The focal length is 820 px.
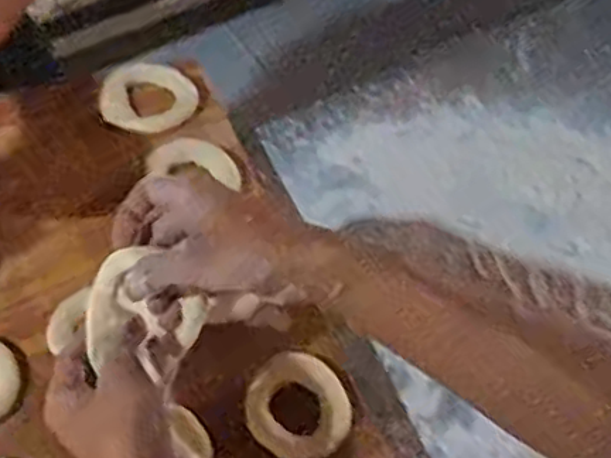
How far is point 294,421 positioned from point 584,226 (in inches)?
13.52

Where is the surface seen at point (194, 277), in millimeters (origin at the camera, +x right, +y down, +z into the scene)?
(-65, 28, 476)

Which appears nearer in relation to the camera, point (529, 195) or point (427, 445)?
point (427, 445)

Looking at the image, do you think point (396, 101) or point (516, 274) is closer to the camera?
point (516, 274)

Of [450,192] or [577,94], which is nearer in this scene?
[450,192]

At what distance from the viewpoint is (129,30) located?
61.50 inches

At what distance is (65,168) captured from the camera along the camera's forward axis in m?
0.70

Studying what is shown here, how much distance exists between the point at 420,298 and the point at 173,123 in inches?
13.61

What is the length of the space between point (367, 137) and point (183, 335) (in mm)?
337

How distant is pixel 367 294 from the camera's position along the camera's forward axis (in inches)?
18.35

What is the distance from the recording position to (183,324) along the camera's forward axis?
1.719 ft

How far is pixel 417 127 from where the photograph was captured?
0.80 m

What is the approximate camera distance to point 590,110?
2.745 ft

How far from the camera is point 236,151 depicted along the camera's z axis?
0.71 meters

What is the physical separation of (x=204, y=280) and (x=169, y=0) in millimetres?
1242

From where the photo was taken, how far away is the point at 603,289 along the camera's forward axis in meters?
0.73

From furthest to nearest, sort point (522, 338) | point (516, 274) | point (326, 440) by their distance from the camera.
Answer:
point (516, 274)
point (326, 440)
point (522, 338)

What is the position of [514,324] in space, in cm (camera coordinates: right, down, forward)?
(11.4, 5.2, 45.0)

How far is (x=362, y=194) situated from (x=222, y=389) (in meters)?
0.25

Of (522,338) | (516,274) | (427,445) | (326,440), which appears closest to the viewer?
(522,338)

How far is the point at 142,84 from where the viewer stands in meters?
0.75

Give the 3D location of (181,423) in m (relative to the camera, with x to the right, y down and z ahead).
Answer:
(-0.087, 0.136, 0.573)

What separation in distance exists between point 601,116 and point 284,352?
0.44 m
